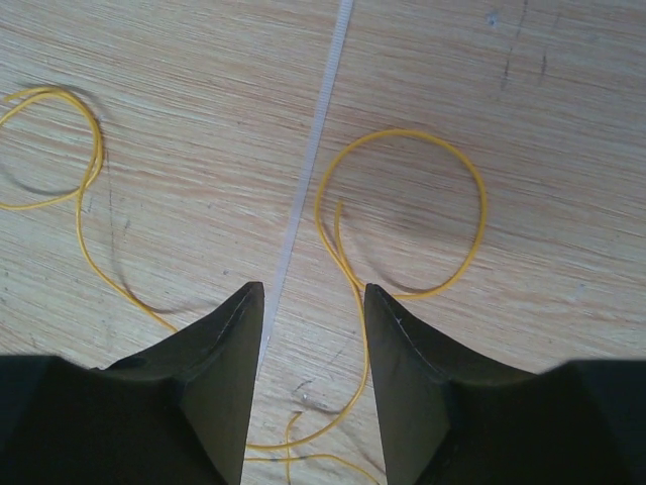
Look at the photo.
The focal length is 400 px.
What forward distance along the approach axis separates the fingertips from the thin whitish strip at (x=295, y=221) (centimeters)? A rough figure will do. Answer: 4 cm.
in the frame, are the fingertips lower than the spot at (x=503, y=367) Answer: No.
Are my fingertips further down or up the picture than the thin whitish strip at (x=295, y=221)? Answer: Down.
